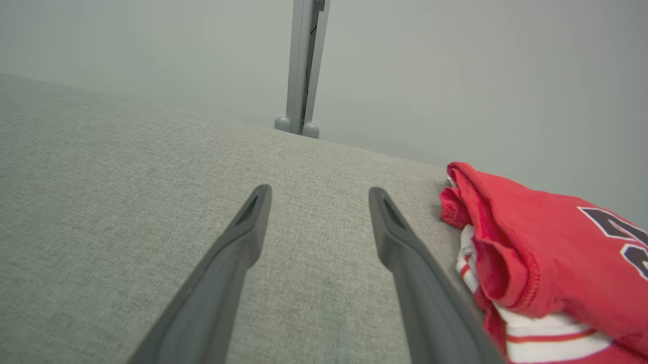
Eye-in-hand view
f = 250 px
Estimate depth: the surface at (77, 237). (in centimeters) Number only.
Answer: 14.2
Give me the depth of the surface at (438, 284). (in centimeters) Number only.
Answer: 6.6
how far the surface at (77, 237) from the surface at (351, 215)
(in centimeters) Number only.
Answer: 17.9
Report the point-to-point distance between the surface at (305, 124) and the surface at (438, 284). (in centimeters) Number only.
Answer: 54.8
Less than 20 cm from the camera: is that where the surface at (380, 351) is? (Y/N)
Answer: Y
